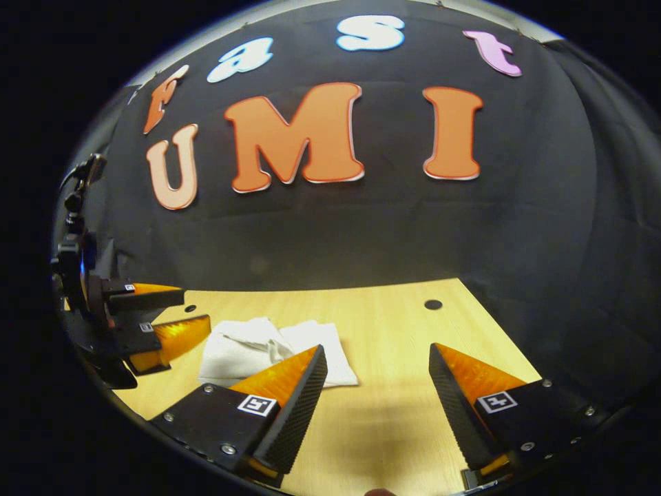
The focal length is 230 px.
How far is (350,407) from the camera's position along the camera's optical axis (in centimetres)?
31.2

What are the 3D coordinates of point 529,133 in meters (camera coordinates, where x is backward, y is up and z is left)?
(-0.365, 0.410, -0.561)

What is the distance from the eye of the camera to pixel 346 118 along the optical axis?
17.75 inches

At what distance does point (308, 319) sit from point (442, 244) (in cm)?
47.1

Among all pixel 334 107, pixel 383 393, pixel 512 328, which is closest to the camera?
pixel 383 393

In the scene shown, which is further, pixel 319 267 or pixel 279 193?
pixel 319 267

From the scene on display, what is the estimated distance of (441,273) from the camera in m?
0.66

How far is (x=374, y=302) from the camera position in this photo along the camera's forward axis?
2.083 ft

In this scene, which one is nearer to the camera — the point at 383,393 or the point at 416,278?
the point at 383,393

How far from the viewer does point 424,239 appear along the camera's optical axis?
1.983 feet

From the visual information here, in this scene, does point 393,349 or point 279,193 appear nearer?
point 393,349

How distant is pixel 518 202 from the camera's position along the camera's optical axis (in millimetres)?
479

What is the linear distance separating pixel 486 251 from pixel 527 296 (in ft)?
0.81

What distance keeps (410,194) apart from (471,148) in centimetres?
22.8

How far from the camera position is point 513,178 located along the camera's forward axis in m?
0.45

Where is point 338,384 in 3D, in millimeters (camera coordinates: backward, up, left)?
(-358, -300, -1)

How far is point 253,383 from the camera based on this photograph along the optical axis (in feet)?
0.31

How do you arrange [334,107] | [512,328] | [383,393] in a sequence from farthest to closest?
[512,328] > [334,107] > [383,393]

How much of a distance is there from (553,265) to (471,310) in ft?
1.05

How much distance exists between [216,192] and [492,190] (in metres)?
0.81

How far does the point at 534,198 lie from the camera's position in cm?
43.5

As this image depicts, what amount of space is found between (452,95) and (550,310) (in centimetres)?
80.5

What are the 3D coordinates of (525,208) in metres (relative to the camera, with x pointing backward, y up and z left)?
(-0.472, 0.149, -0.588)
